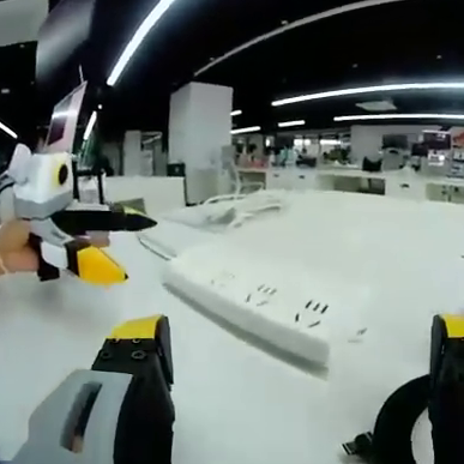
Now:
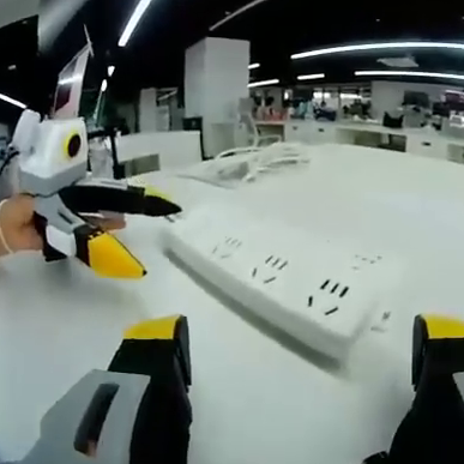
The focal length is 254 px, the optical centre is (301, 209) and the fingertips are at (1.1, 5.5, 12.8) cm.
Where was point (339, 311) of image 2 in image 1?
[320, 324]
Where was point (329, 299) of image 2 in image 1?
[312, 315]
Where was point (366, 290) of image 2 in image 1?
[343, 309]
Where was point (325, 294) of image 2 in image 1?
[309, 311]
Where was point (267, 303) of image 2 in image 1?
[256, 320]
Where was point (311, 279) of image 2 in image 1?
[297, 301]
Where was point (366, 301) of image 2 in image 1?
[343, 318]
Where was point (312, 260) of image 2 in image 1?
[297, 286]
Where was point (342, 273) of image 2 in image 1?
[323, 295]
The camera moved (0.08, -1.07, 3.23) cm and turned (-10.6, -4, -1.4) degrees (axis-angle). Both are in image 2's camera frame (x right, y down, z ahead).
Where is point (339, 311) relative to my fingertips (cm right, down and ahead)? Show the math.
Match in image 1: (320, 324)
Lens distortion: too large to triangulate
Depth ≈ 13.3 cm
Right of the camera ≈ 2.1 cm
Down from the camera ≈ 5.7 cm
From the fingertips = (right, down, depth) − fingertips = (2.1, 5.7, 13.3) − (1.1, 5.5, 12.8) = (1.0, 0.2, 0.5) cm
Between the fingers? maybe
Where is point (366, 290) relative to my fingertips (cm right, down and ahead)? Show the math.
Match in image 1: (343, 309)
Lens distortion: small
Corrected for the turn = (343, 309) rotated by (10.6, 4, 1.4) degrees = (357, 260)
Disparity in y = 260 − 290 = -30 px
Pixels from centre = 260 − 209 = 51 px
Depth = (focal length × move down − pixels from centre × move ahead) / disparity = (254 × (-1.07) − 51 × 3.23) / (-30) = (-271.78 − 164.73) / (-30) = -436.51 / (-30) = 14.6 cm
Right of the camera ≈ 3.9 cm
Down from the camera ≈ 4.9 cm
From the fingertips = (right, down, depth) − fingertips = (3.9, 4.9, 14.6) − (1.1, 5.5, 12.8) = (2.8, -0.6, 1.8) cm
Between the fingers? no
